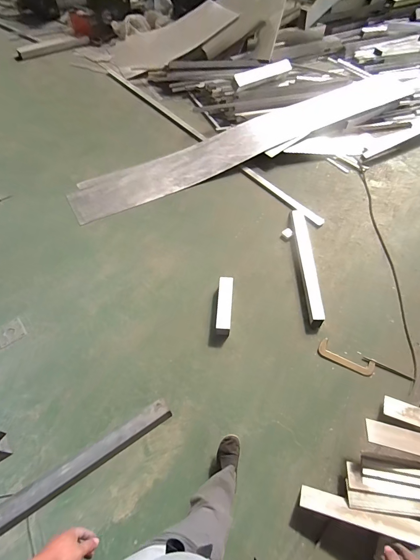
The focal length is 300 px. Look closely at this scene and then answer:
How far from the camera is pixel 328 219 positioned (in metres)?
2.112

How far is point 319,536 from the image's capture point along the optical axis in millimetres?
1097

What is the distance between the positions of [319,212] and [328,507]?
177.6 cm

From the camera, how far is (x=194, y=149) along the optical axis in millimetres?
2501

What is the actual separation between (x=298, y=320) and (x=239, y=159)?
141.9cm

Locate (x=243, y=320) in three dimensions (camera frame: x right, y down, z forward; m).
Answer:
(0.190, 0.232, 1.648)

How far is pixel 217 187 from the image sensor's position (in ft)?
7.530

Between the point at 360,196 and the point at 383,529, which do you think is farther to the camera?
the point at 360,196

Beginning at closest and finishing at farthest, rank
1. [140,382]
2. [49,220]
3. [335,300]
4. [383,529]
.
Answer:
[383,529]
[140,382]
[335,300]
[49,220]

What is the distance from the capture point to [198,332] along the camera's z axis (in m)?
1.648

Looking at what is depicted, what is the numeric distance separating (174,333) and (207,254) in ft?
1.875

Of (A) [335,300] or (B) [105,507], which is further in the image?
(A) [335,300]

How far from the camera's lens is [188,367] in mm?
1550

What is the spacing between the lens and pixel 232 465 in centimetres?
118.7

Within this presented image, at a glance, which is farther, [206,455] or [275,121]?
[275,121]

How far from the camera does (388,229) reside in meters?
2.040

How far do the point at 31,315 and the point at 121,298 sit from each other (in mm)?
502

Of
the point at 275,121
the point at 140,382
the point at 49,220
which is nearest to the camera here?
the point at 140,382

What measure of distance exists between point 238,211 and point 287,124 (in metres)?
0.966

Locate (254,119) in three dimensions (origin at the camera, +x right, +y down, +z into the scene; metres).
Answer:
(0.376, -1.313, 2.585)

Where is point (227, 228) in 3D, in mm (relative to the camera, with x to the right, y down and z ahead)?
(124, -346, 2079)

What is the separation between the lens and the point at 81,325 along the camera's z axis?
1686mm

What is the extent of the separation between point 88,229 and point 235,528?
1907 mm
